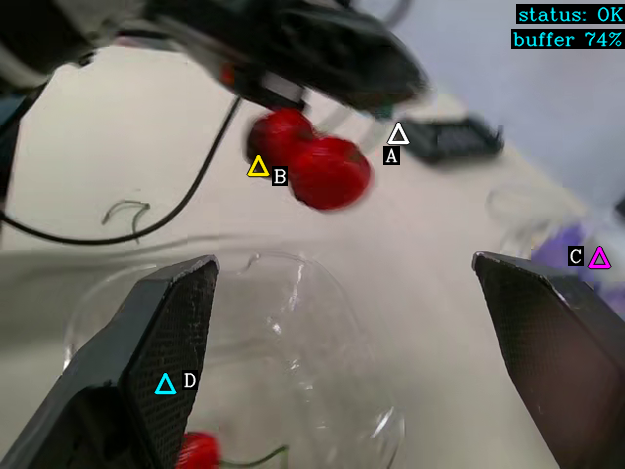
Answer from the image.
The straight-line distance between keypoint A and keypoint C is 32 centimeters.
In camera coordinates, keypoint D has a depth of 7 centimeters.
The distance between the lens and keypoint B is 15 centimeters.
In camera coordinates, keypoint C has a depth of 37 centimeters.
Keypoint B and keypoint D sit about 10 centimeters from each other.
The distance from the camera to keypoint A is 59 centimeters.
